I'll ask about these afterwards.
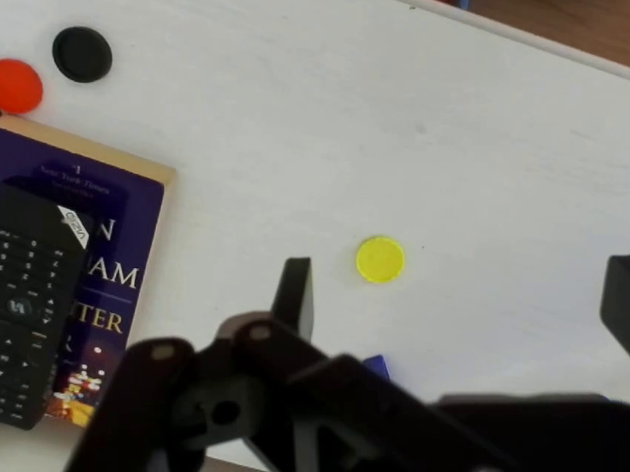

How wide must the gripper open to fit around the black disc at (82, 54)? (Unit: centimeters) That'd be about 3.3 cm.
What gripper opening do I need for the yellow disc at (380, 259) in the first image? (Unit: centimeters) About 3.3 cm.
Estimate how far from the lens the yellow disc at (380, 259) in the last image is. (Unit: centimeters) 35.7 cm or so.
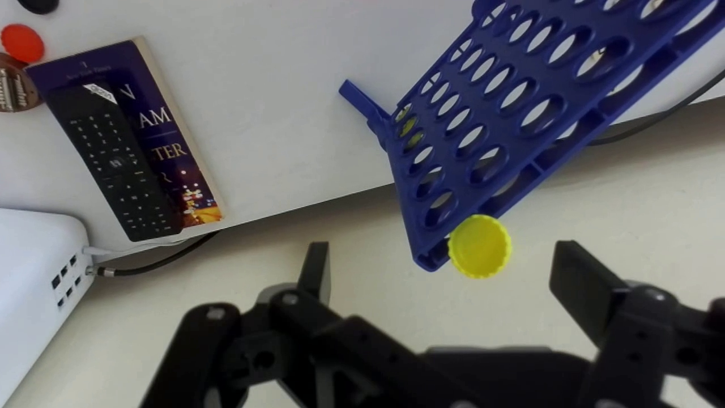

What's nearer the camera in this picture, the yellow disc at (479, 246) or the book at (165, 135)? The yellow disc.
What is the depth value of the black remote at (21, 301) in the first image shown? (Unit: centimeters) It's roughly 31.3 cm from the lens.
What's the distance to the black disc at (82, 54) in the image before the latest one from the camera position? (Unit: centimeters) Maybe 31.7 cm.
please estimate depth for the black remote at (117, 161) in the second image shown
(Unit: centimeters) Estimated at 38.1 cm.
